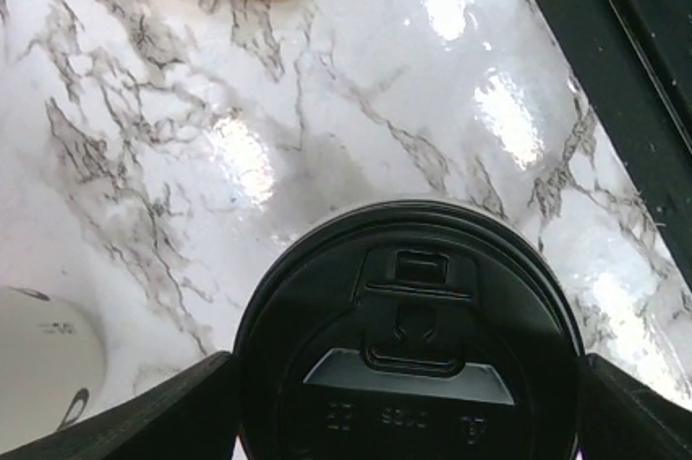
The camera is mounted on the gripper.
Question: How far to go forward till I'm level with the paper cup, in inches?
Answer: ~1.1 in

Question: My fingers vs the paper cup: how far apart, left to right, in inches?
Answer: 5.1 in left

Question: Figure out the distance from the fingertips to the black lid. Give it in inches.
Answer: ~0.3 in

